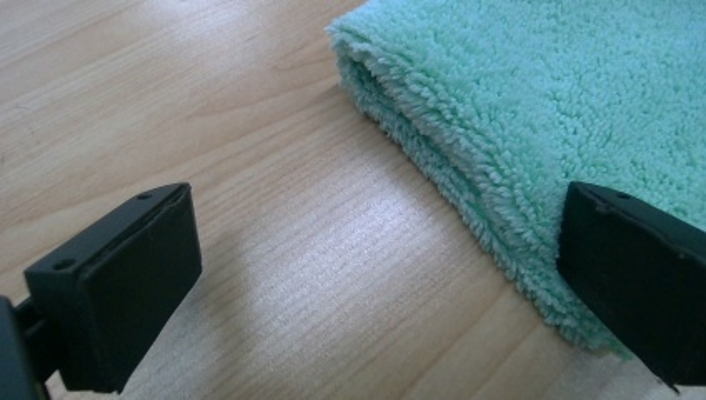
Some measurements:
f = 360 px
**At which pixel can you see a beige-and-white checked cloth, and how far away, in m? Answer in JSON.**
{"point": null, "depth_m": null}

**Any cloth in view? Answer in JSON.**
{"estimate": true}

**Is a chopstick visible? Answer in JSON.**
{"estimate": false}

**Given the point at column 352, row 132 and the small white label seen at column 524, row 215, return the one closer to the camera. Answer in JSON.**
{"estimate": null}

